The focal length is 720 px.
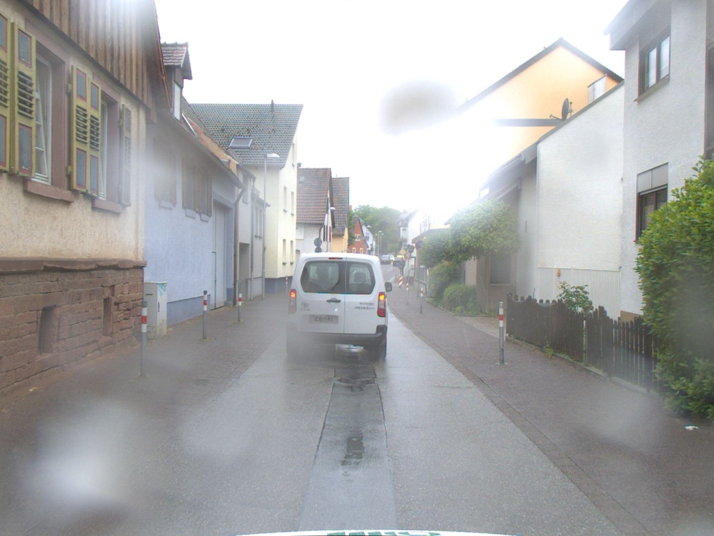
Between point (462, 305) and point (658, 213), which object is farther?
point (462, 305)

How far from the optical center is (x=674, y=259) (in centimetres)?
728

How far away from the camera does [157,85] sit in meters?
13.0

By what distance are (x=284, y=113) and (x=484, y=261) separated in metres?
21.1

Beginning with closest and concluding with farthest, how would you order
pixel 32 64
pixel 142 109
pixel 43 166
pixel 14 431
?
pixel 14 431 → pixel 32 64 → pixel 43 166 → pixel 142 109

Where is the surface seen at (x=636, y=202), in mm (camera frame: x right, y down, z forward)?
(5840, -1312, 15135)

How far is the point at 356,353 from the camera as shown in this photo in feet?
39.3

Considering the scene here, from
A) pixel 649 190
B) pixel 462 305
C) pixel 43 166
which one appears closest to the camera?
pixel 43 166

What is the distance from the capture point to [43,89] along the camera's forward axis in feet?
29.7

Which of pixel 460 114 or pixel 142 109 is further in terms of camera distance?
pixel 460 114

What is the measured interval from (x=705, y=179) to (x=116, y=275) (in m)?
8.20

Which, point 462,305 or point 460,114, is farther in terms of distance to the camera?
point 460,114

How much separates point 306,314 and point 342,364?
99 centimetres

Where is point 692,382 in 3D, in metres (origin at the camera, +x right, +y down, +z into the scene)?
(3.31, 1.07, 7.17)

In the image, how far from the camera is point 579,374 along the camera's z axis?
1043 centimetres

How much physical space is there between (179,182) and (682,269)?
42.5 ft

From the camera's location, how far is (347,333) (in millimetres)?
11947

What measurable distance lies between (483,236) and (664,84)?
11.4 m

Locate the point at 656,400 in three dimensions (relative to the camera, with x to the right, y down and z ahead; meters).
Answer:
(3.40, 1.44, 8.24)

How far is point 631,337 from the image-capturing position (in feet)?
29.9

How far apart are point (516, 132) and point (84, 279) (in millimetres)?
31692

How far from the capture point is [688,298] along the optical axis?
7.12 metres

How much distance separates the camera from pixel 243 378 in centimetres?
980
